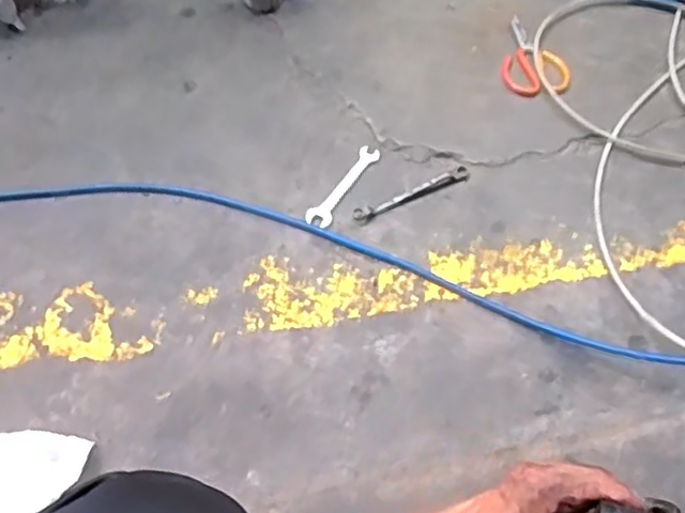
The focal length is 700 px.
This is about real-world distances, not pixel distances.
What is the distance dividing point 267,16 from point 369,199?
372 mm

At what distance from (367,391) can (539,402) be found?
218 mm

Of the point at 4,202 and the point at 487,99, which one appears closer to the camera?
the point at 4,202

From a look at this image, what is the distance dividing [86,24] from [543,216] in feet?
2.480

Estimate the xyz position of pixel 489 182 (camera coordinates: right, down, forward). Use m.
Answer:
(0.212, -0.106, 1.023)

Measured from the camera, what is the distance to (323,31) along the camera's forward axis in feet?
3.749

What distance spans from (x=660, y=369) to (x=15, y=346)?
812 millimetres

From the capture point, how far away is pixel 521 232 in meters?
0.990

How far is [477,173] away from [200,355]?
0.472 metres

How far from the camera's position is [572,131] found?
1.062m

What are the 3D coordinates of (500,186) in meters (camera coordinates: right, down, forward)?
(0.227, -0.100, 1.019)

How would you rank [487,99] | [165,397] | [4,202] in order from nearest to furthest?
[165,397] < [4,202] < [487,99]

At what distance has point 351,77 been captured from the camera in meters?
1.106

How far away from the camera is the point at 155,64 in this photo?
43.12 inches

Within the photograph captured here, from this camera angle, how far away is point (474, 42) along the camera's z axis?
3.735 feet

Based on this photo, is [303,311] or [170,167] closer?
[303,311]

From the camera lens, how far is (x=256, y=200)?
1.013 m

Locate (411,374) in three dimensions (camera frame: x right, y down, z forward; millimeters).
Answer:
(88, 150, 882)

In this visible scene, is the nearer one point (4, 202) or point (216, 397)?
point (216, 397)

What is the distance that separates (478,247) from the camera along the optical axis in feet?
3.203

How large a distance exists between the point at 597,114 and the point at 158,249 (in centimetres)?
68.5

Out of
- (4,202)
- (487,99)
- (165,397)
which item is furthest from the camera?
(487,99)

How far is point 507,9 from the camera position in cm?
118.0
